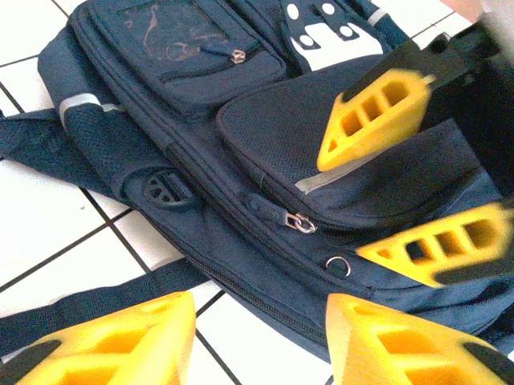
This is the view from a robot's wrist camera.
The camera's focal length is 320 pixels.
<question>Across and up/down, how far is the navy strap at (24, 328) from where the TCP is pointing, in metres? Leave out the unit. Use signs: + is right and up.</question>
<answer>-0.152, -0.096</answer>
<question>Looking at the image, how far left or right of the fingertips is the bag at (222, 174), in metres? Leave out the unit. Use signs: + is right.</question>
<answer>-0.023</answer>
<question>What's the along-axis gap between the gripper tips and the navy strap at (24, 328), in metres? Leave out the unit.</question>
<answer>0.074</answer>
